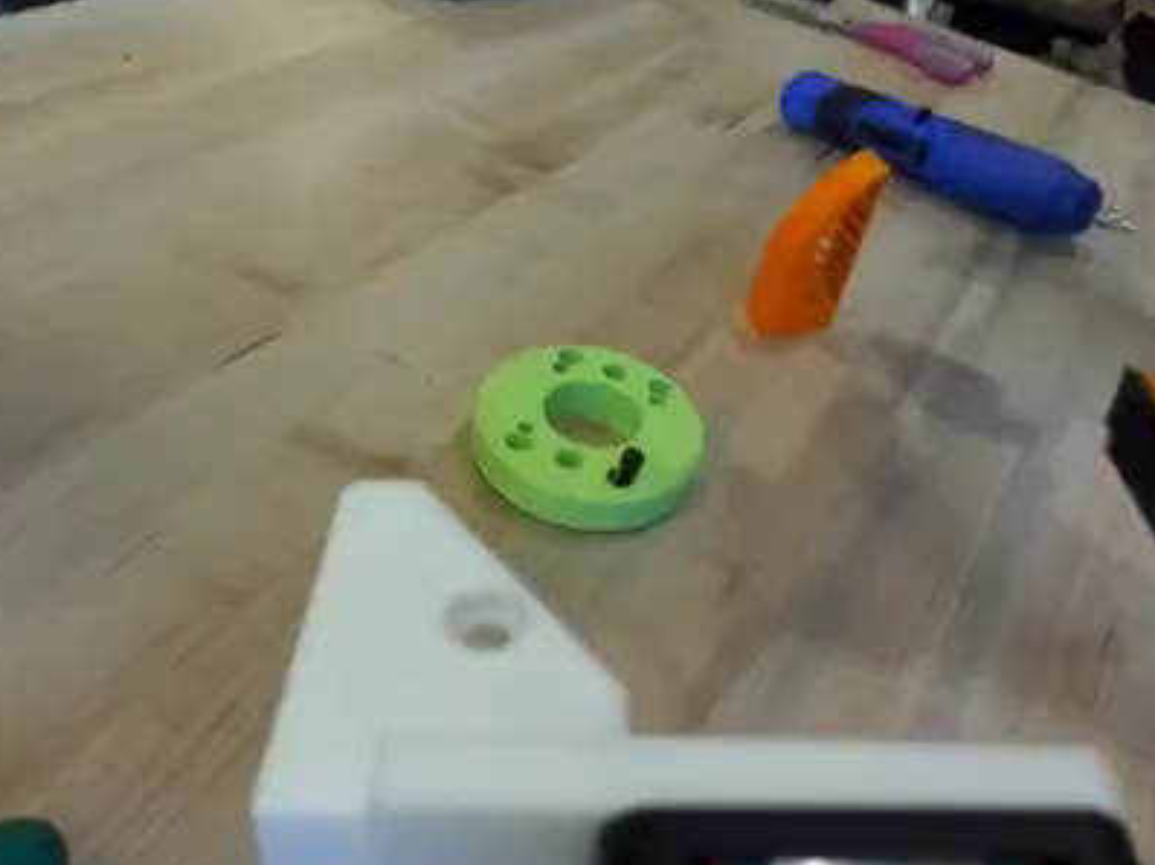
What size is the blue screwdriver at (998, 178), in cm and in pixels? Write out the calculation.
Actual span ≈ 24.1 cm
Endpoints: (781, 101), (1136, 228)
Span in the image = √((1136 - 781)² + (228 - 101)²) = 377 px
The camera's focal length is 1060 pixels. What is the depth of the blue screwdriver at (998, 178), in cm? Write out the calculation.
Distance = focal length × actual span / span in the image = 1060 × 24.1 / 377 = 67.8 cm
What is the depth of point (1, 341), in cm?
39.7
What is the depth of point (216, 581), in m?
0.331
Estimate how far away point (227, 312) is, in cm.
43.6
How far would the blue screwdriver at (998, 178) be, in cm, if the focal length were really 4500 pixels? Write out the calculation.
Distance = focal length × actual span / span in the image = 4500 × 24.1 / 377 = 287.7 cm
